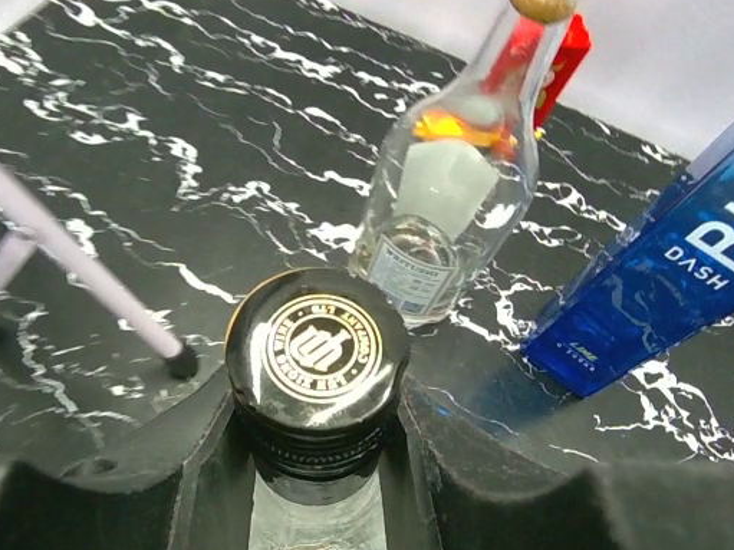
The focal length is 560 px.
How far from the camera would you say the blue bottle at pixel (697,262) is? The blue bottle at pixel (697,262) sits about 11.1 inches away.
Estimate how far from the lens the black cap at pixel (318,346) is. 3.7 inches or so.
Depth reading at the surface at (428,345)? Around 16.1 inches.
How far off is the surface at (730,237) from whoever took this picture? Maybe 10.4 inches.
